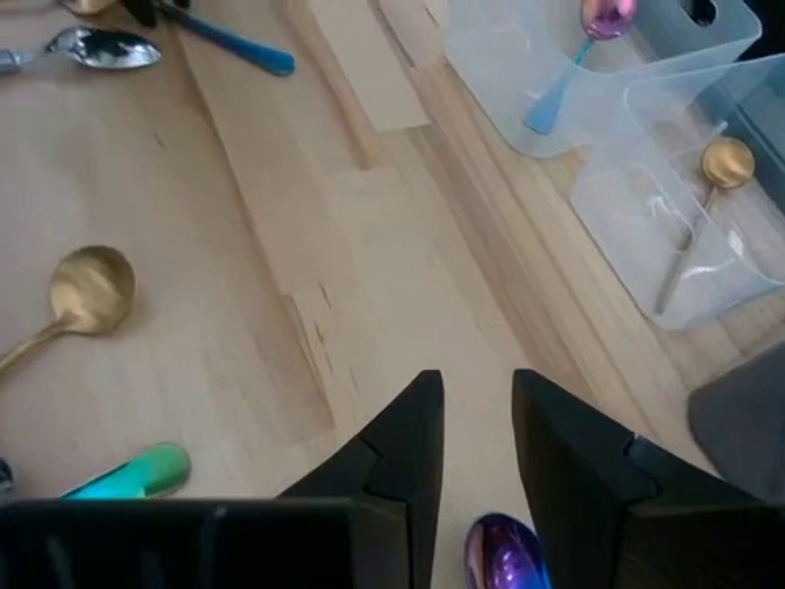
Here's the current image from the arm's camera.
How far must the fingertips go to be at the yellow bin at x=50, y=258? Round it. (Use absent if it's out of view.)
absent
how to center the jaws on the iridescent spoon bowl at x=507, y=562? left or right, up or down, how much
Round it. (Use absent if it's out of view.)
0.02 meters to the right and 0.12 meters down
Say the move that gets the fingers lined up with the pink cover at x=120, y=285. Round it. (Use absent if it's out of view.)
absent
